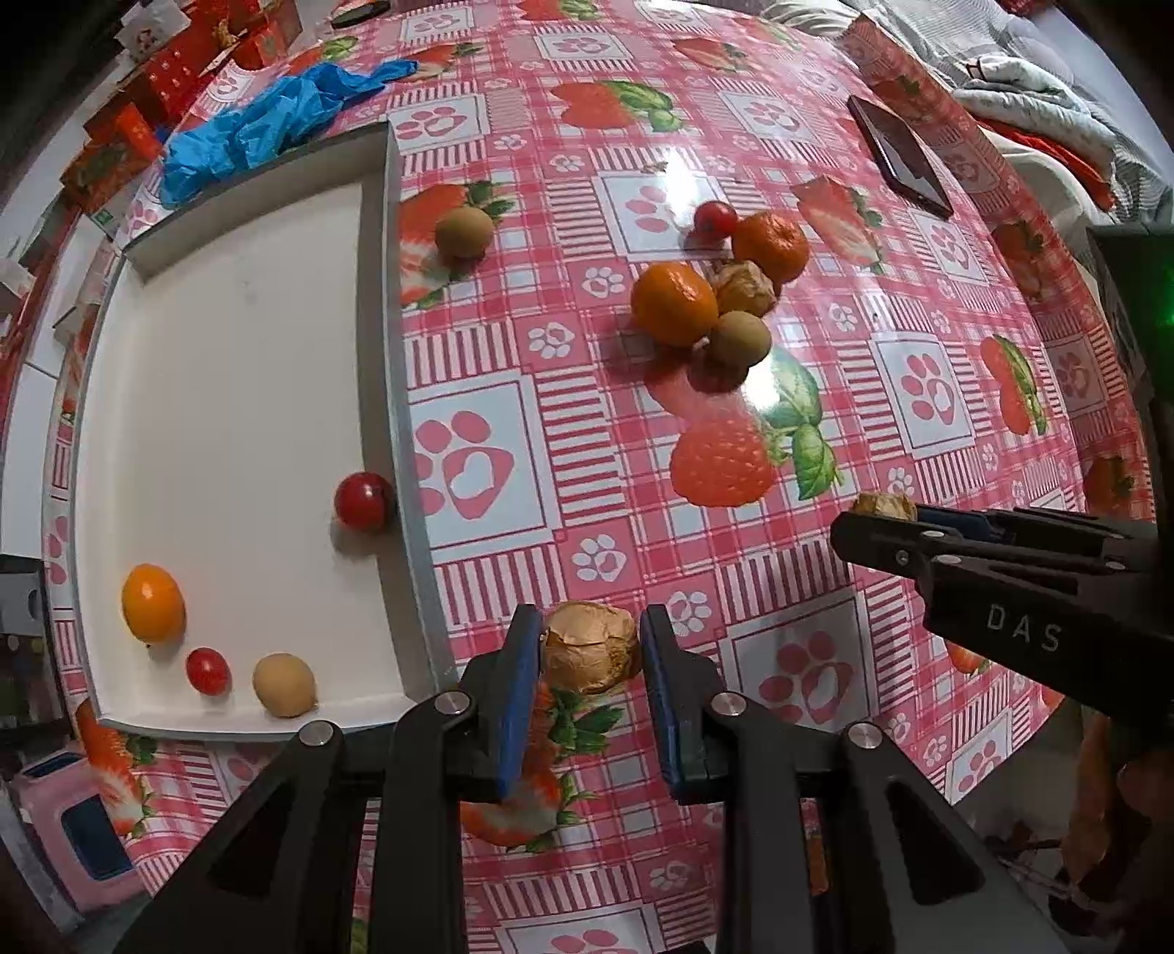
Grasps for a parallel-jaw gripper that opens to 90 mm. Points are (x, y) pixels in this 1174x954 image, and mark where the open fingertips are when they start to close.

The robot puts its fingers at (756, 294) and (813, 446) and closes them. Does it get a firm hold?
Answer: No

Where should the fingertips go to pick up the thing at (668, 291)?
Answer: [[609, 280], [780, 382]]

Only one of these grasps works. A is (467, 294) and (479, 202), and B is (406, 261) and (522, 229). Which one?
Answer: A

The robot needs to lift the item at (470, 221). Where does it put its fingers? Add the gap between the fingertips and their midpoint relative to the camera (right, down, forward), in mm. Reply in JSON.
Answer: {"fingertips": [[453, 290], [475, 204]], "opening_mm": 59, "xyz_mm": [-61, -124, 187]}

